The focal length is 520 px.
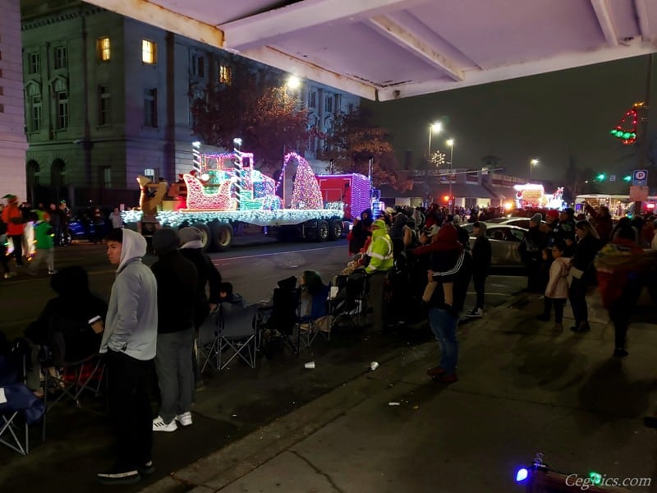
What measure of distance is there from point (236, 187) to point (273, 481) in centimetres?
1687

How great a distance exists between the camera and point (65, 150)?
36.6m

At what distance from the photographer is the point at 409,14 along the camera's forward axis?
315 cm

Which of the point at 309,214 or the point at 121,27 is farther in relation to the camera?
the point at 121,27

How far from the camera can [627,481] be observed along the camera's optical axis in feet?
11.7

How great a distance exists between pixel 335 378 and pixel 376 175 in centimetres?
3998

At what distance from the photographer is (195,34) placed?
3277 millimetres

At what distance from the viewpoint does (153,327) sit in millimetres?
3750

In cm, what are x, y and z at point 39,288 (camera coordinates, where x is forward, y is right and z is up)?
(1088, -601, -88)

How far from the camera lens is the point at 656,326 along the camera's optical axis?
802 centimetres

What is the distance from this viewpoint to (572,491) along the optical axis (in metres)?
1.88

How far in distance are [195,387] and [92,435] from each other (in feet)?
3.49

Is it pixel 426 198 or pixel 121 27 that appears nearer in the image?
pixel 121 27

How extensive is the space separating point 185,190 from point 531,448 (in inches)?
613

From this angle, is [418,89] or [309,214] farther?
[309,214]

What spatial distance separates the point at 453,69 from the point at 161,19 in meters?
2.24

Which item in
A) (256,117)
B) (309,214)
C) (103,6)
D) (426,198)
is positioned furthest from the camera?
(426,198)

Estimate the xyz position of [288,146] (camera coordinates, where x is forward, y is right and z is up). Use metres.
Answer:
(31.70, -2.42, 6.06)

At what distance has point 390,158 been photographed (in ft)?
149

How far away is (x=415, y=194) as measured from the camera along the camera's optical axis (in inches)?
2213

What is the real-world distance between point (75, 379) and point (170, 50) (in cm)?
3501

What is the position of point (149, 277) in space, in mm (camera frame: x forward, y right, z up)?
(3693, -1263, -218)

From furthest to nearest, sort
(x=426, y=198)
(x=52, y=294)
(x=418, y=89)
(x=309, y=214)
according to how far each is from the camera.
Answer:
(x=426, y=198)
(x=309, y=214)
(x=52, y=294)
(x=418, y=89)
